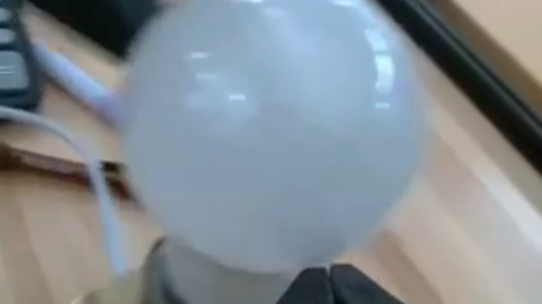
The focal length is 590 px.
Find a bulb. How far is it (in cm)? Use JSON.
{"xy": [274, 122], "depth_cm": 10.5}
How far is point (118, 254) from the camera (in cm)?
23.7
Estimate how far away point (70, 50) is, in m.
0.311
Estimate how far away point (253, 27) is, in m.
0.107
